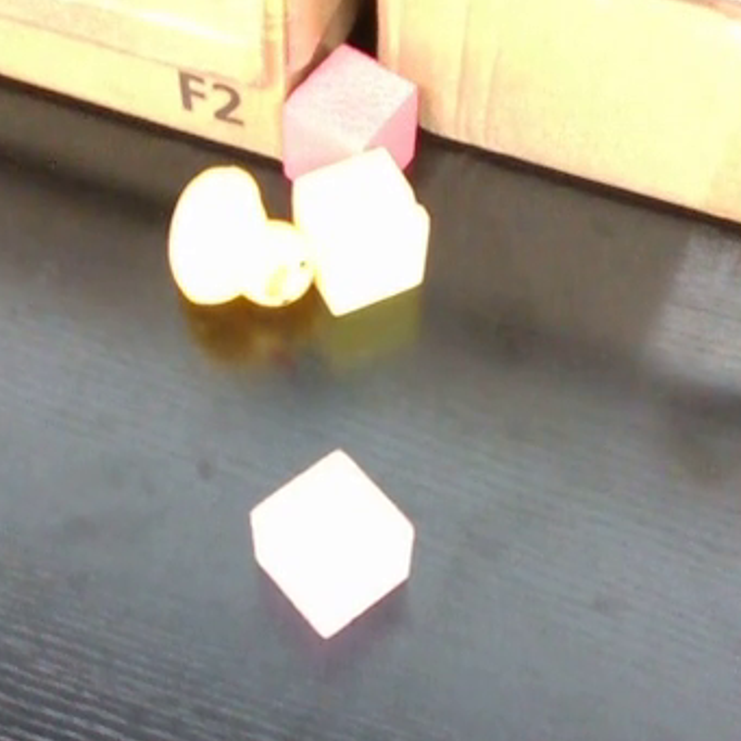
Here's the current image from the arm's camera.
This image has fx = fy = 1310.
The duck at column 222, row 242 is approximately 5 centimetres in width.
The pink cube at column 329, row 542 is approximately 5 centimetres in width.
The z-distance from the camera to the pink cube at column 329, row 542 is 40 centimetres.
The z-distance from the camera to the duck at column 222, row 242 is 45 centimetres.
